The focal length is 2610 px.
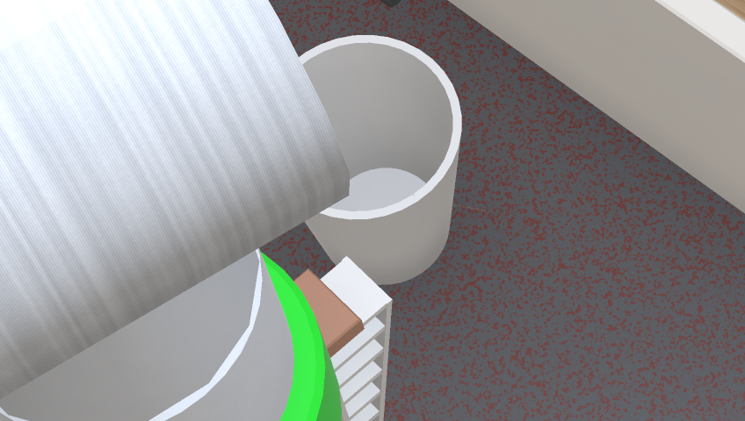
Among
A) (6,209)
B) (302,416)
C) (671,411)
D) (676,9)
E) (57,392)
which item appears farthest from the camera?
(671,411)

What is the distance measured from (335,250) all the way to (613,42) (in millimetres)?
124

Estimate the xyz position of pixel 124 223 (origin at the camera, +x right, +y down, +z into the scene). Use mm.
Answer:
(-44, 2, 464)

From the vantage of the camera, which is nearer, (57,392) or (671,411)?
(57,392)

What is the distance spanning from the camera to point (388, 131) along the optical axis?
3.119 feet

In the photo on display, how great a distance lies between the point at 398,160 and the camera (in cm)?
96.9

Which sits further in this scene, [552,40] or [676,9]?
[552,40]

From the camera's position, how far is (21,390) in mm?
529

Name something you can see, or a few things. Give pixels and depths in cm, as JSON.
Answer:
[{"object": "cup", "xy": [387, 153], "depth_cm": 96.6}]

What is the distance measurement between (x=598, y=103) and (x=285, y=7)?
13.2cm

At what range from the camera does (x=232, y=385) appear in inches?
21.73

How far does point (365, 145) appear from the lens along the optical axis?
0.959m

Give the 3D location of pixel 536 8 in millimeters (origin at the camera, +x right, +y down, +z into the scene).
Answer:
(59, -72, 931)

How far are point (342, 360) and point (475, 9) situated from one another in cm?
35.7

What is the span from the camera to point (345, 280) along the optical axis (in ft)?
2.103

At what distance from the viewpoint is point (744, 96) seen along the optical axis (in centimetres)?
85.9

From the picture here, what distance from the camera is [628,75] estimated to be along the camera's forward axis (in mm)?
919
